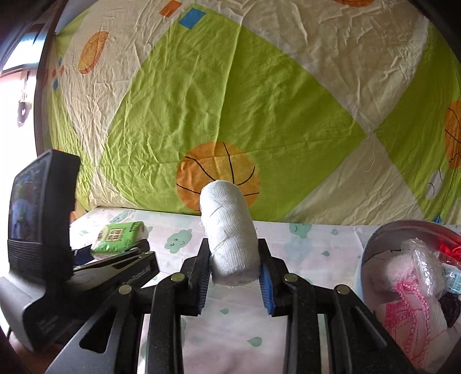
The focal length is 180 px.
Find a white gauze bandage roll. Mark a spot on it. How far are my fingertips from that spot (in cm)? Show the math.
Where the fingertips would meet: at (234, 246), depth ≈ 12.9 cm
White gauze bandage roll: at (226, 218), depth ≈ 11.1 cm
Forward = object depth - fingertip depth = 11.1 - 12.9 = -1.8 cm
Right of the fingertips ≈ -0.5 cm
Down from the fingertips ≈ -2.4 cm
Straight-line distance = √(forward² + right² + down²) = √((-1.8)² + (-0.5)² + (-2.4)²) = 3.0 cm
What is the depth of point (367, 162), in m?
0.225
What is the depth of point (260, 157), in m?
0.253
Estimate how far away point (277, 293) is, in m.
0.068
